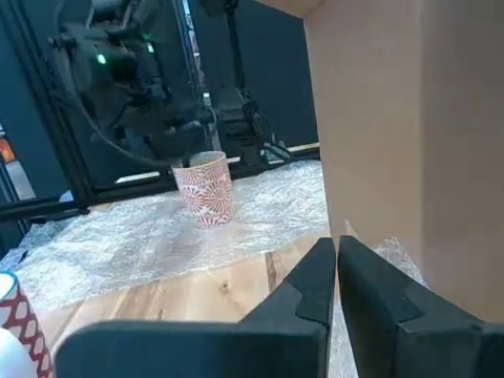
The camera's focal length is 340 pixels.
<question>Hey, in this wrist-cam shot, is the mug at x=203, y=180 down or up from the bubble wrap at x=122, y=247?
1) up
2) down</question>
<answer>1)</answer>
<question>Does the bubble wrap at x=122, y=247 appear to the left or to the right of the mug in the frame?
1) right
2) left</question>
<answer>2)</answer>
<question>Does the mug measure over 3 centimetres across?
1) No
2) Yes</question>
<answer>2)</answer>
